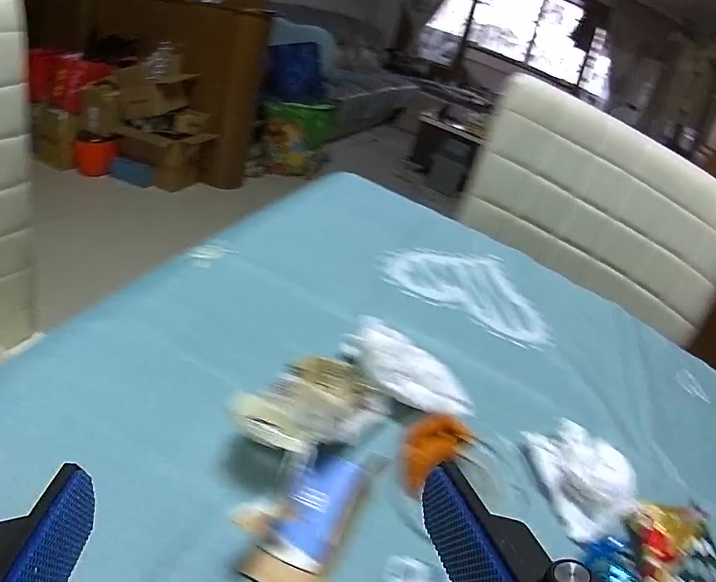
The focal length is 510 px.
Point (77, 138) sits 208.0 centimeters from the camera.
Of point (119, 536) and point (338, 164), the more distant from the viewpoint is point (338, 164).
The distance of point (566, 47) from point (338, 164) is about 367.4 centimeters.
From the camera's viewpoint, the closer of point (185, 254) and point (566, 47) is point (185, 254).
